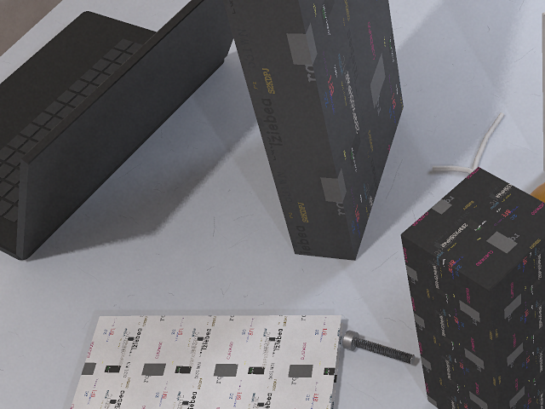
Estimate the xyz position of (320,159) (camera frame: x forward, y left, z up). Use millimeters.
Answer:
(783, -37, 35)

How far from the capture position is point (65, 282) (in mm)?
917

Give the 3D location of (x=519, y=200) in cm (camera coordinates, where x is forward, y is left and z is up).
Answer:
(62.1, -15.2, 0.2)

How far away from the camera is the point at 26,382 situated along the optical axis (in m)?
0.847

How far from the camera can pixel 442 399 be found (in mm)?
734

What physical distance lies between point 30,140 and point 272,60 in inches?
16.33

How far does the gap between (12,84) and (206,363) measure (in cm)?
47.1

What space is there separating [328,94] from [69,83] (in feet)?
1.450

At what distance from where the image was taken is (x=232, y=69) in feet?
3.549

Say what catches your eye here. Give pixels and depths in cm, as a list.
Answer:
- laptop (100, 116): 84.0 cm

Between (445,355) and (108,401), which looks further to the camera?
(108,401)

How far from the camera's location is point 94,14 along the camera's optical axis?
1187 millimetres

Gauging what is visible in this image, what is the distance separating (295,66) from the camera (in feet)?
2.354

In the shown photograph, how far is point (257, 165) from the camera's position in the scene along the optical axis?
3.187 ft

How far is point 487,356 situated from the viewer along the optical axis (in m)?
0.634

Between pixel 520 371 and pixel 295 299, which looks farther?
pixel 295 299

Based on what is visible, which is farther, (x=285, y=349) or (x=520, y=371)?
(x=285, y=349)

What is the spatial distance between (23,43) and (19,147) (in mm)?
205
